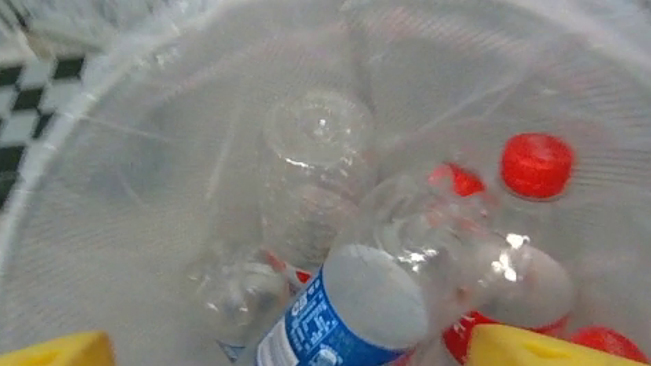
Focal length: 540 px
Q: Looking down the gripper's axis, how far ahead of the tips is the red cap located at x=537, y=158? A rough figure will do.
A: 0.13 metres.
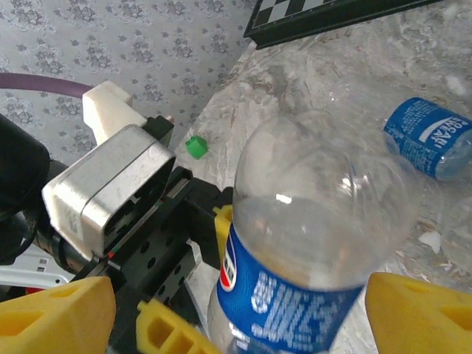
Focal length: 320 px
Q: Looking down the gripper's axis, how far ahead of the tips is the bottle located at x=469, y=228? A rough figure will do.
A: 0.14 metres.
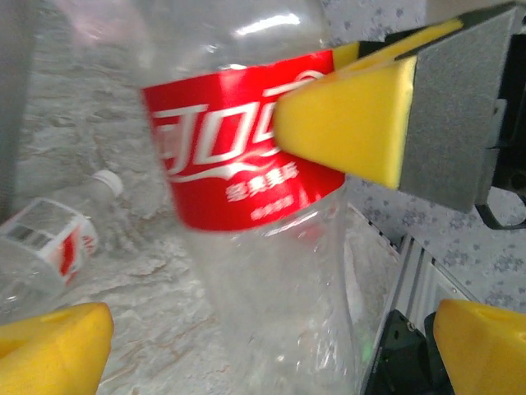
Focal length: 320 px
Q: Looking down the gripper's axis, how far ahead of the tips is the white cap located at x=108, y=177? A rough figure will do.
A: 0.24 metres.
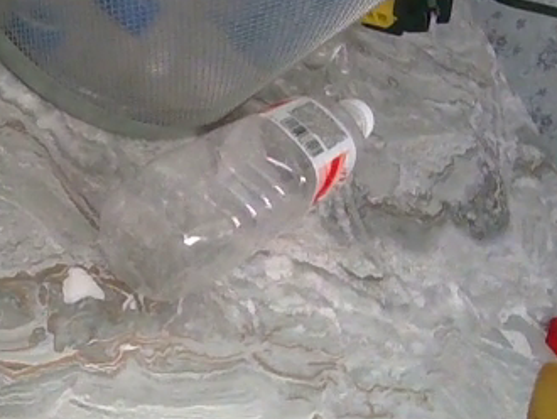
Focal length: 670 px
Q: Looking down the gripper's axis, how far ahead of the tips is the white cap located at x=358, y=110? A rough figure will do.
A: 0.36 metres.
